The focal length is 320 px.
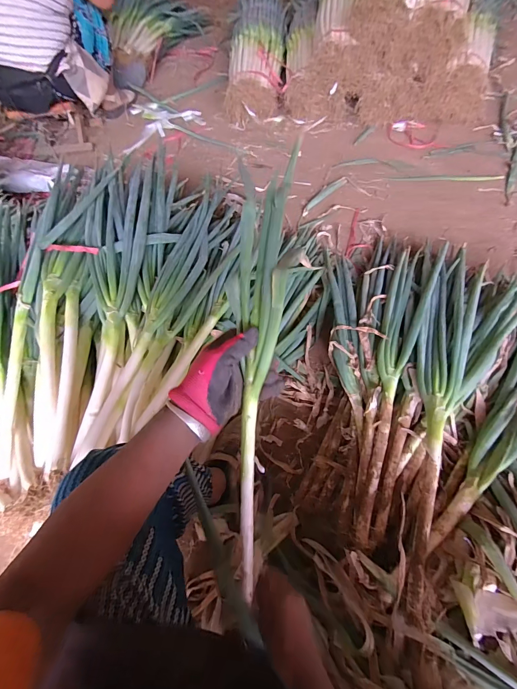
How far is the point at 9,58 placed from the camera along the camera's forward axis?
1.146 metres

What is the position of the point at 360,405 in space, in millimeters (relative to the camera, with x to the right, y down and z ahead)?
(233, 140, 728)

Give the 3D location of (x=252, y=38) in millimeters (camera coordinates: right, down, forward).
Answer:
(-27, -1440, 1498)

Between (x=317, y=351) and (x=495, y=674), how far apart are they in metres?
0.661

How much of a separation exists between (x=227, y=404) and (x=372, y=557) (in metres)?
0.448

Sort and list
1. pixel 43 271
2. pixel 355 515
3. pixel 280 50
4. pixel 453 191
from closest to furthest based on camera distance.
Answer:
pixel 355 515, pixel 43 271, pixel 453 191, pixel 280 50

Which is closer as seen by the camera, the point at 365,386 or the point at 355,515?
the point at 355,515

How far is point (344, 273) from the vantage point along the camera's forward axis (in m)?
0.972

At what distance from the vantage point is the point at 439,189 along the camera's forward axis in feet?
3.875

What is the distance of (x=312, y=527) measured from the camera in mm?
653

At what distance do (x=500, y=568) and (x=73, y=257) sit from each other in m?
1.015

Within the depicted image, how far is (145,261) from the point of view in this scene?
2.510ft

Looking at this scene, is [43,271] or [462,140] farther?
[462,140]

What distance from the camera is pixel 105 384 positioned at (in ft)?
2.132

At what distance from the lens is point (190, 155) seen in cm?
138.5

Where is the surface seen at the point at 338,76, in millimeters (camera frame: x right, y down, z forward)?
(327, -1098, 1304)

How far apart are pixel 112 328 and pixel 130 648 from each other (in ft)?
1.727

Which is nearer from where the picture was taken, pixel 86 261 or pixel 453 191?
pixel 86 261

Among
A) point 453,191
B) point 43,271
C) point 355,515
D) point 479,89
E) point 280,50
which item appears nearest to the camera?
point 355,515

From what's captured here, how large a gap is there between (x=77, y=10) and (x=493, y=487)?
6.759 feet

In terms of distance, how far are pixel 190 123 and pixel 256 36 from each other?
1.647 ft

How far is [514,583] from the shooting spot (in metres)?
0.495

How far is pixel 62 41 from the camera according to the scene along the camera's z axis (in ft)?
3.935
